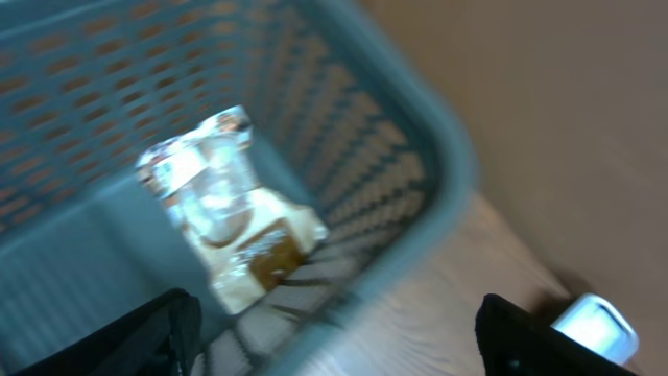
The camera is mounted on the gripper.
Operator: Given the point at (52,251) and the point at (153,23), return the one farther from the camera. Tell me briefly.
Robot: It would be the point at (52,251).
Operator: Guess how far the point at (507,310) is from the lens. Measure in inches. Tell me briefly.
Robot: About 3.2 inches from the camera.
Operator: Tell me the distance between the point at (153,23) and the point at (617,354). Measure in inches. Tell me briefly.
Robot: Approximately 27.5 inches.
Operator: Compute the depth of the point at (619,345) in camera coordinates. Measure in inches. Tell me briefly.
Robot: It's 19.1 inches away.
